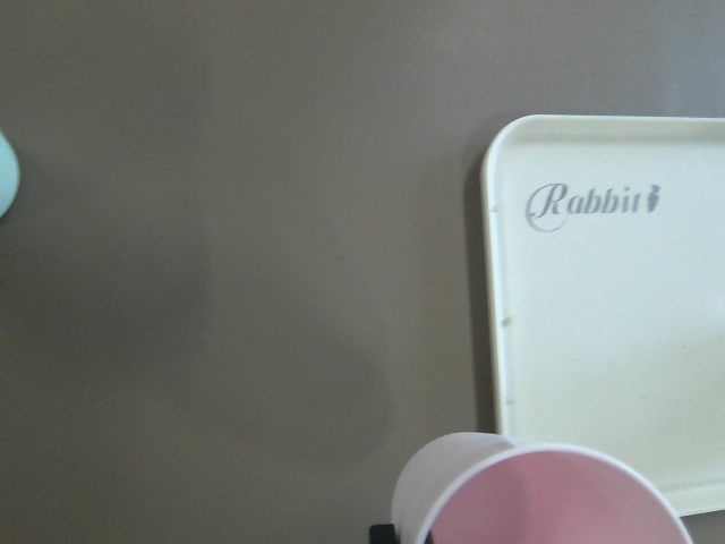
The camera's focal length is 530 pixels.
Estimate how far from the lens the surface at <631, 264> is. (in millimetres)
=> 308
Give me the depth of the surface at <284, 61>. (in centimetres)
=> 28.4
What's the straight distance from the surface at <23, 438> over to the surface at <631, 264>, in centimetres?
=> 33.1
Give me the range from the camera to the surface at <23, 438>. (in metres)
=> 0.241
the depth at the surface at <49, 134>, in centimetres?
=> 25.8
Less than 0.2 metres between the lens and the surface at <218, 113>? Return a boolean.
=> False
